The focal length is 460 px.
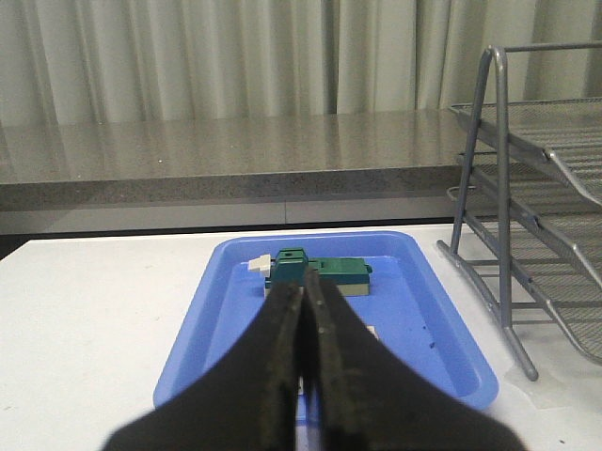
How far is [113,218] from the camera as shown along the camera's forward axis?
0.746 metres

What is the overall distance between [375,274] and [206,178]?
1.010ft

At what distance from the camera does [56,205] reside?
73.5 cm

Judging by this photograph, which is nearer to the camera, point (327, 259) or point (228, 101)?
point (327, 259)

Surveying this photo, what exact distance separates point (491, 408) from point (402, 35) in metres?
1.079

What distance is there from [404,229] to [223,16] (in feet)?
2.683

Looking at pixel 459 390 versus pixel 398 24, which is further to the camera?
pixel 398 24

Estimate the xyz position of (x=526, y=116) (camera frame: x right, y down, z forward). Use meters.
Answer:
(0.306, -0.120, 0.633)

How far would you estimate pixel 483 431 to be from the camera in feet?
0.202

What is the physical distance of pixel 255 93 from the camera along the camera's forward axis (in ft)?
4.277

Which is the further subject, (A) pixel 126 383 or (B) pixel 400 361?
(A) pixel 126 383

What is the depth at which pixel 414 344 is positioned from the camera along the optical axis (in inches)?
17.32

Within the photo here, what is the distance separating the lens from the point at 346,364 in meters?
0.078

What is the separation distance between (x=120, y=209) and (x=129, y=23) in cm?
72.4

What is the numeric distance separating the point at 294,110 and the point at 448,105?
44.4 cm

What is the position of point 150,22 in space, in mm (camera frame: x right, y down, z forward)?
(-394, -477, 1213)

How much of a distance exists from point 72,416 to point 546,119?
2.123ft

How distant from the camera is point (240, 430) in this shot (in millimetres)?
61

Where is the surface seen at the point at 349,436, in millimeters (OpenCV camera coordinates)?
(6, 31, 63)

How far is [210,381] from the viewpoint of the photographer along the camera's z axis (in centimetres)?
7.4

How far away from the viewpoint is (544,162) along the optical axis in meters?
0.367

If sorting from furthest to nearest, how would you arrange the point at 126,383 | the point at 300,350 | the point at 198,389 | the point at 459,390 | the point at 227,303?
the point at 227,303, the point at 126,383, the point at 459,390, the point at 300,350, the point at 198,389

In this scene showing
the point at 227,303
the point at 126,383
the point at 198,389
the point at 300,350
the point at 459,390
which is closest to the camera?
the point at 198,389
